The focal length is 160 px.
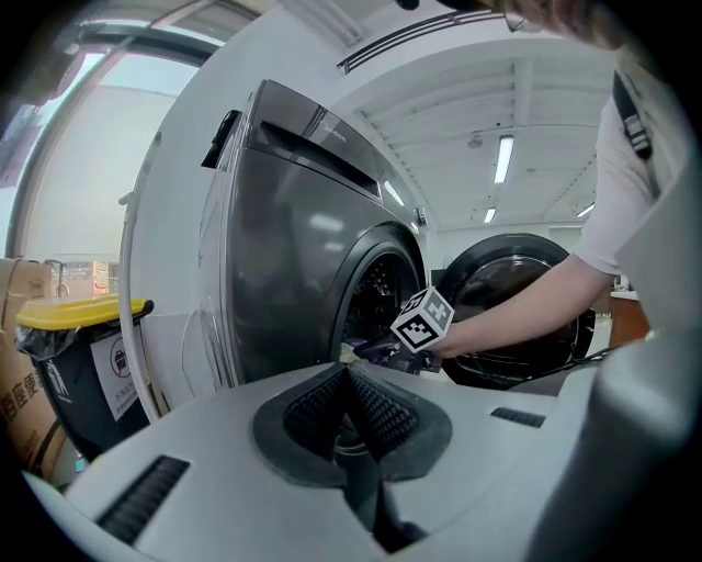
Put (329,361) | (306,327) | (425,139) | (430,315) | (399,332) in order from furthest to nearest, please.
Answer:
(425,139)
(399,332)
(430,315)
(329,361)
(306,327)

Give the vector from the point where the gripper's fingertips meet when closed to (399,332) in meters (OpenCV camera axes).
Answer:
(0.079, 0.032, 0.163)

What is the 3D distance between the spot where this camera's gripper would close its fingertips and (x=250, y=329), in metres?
0.086

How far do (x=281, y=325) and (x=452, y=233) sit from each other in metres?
6.182

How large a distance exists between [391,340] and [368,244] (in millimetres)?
193

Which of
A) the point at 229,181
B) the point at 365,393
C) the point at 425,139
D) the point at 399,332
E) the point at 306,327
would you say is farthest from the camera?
the point at 425,139

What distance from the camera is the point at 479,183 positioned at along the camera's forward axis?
253.3 cm

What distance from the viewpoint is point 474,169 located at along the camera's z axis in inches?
85.68

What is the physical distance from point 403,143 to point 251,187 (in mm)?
2748

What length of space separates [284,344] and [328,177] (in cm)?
17.9

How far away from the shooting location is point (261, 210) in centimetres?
11.9

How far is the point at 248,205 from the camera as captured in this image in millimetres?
111

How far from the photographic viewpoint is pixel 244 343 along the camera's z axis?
0.111 m

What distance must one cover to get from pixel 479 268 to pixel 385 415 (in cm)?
47.4

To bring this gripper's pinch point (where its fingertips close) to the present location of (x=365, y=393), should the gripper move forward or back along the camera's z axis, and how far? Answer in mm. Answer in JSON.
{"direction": "back", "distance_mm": 29}

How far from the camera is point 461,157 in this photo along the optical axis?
1978 millimetres

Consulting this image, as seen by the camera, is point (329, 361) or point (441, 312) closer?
point (329, 361)

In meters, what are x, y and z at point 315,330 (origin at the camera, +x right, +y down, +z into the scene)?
(-0.035, 0.049, 0.163)

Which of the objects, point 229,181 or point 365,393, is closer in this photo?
point 365,393

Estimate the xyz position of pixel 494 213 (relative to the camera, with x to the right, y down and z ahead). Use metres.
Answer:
(3.785, -1.811, 3.347)

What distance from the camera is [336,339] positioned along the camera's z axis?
18.4 centimetres

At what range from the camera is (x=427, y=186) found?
2.994 meters

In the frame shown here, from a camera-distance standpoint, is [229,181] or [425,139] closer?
[229,181]

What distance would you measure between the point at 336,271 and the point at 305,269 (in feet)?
0.130

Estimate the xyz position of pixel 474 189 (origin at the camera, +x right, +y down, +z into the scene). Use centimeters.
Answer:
(266.3, -199.1, 277.3)

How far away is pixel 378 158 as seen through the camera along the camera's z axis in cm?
25.8

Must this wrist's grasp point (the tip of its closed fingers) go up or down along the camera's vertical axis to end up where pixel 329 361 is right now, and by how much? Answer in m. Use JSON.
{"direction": "down", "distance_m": 0.036}
